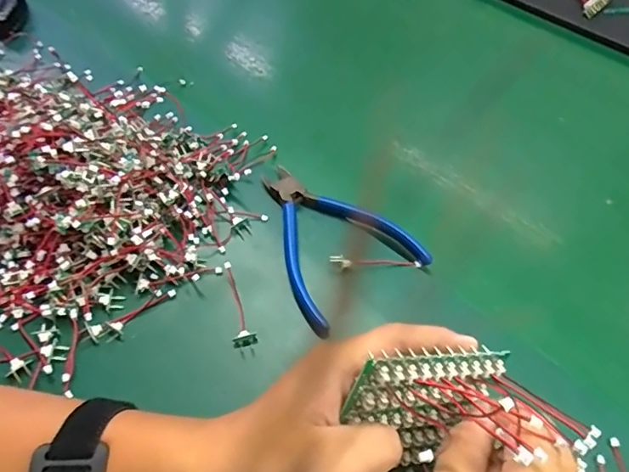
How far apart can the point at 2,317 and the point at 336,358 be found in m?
0.24

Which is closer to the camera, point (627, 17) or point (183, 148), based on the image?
point (183, 148)

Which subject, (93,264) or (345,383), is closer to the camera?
(345,383)

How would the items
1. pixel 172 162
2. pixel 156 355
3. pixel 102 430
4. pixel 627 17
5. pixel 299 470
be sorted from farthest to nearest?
pixel 627 17, pixel 172 162, pixel 156 355, pixel 102 430, pixel 299 470

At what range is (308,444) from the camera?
0.23 m

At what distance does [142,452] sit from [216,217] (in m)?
0.20

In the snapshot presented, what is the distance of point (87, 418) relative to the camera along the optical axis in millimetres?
254

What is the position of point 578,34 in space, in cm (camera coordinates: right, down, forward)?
(31.0, -23.7, 60.5)

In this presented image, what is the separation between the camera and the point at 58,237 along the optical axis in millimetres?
353

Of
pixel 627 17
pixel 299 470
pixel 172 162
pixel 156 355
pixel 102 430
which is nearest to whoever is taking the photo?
pixel 299 470

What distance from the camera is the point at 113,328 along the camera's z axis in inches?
13.65

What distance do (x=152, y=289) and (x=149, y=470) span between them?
0.489 feet

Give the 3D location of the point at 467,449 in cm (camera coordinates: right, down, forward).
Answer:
(6.9, 9.6, 23.0)

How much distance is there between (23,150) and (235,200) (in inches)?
6.03

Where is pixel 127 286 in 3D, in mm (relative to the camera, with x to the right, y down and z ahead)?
(-134, 36, 369)

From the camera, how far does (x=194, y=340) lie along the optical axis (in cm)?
34.7

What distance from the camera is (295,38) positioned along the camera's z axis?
114.9cm

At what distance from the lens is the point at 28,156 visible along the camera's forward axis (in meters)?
0.35

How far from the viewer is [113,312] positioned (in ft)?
1.17

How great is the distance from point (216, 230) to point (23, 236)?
0.13m

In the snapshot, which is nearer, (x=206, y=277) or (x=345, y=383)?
(x=345, y=383)

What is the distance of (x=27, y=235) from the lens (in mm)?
361

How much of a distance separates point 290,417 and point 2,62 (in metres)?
0.48
